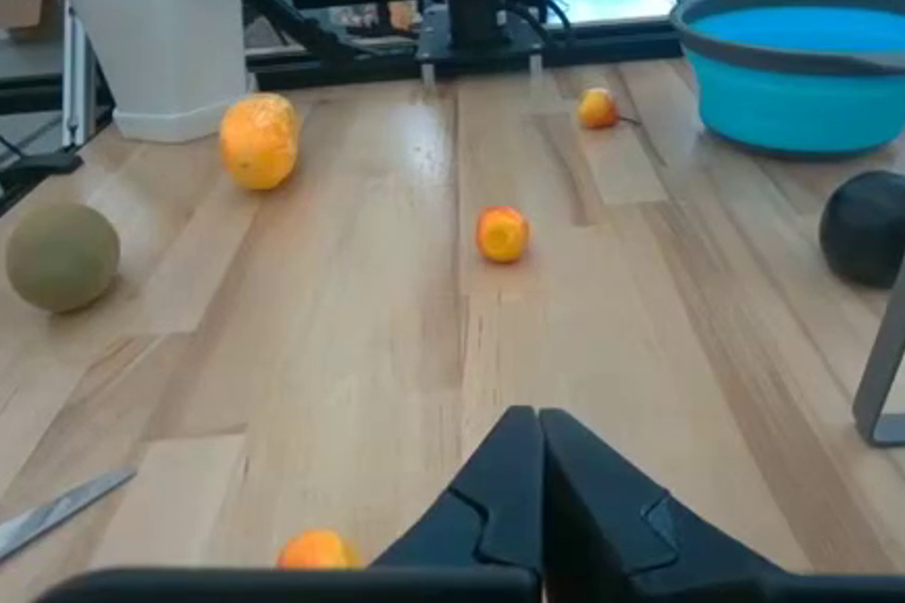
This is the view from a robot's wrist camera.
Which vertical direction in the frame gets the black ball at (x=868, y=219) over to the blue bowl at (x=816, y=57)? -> up
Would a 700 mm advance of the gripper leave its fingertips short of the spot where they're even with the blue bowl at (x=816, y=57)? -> no
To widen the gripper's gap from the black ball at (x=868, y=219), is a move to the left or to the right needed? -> left
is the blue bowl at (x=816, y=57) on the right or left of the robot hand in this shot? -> right
